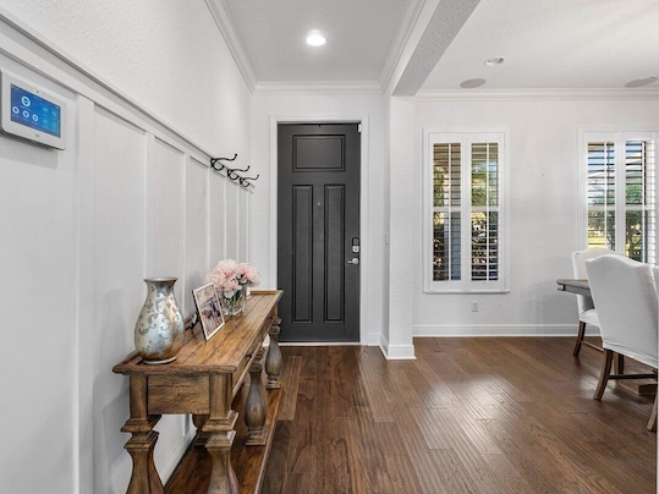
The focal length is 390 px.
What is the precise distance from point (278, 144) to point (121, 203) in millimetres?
2873

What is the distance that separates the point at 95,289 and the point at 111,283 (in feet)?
0.29

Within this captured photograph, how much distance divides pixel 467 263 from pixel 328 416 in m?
2.57

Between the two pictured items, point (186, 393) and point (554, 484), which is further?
point (554, 484)

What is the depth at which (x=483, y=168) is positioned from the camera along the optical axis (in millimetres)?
4256

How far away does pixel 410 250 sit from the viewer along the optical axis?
3.58m

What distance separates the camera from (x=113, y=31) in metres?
1.27

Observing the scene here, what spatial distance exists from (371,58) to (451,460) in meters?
3.02

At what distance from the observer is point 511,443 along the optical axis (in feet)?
6.87

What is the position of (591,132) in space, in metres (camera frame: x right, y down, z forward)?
(2.88, -1.26, 4.20)

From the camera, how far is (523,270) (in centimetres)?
427

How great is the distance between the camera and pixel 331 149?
4020 mm

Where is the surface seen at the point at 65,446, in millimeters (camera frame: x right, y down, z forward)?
(-682, 518, 1049)

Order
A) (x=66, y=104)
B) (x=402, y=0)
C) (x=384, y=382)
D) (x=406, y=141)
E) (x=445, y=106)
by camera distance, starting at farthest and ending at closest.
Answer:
(x=445, y=106) > (x=406, y=141) > (x=384, y=382) > (x=402, y=0) > (x=66, y=104)

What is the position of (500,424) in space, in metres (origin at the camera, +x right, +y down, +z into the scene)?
(1.01, 1.05, 2.30)

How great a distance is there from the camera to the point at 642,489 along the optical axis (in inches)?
66.5

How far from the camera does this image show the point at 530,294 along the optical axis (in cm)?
427

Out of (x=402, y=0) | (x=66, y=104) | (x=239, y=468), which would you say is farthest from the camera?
(x=402, y=0)

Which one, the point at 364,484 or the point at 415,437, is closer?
the point at 364,484

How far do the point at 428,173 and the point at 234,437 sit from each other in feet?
10.8

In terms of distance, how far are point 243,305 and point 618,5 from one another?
10.4 ft

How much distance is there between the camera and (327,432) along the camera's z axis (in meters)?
2.22

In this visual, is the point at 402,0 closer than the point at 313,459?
No
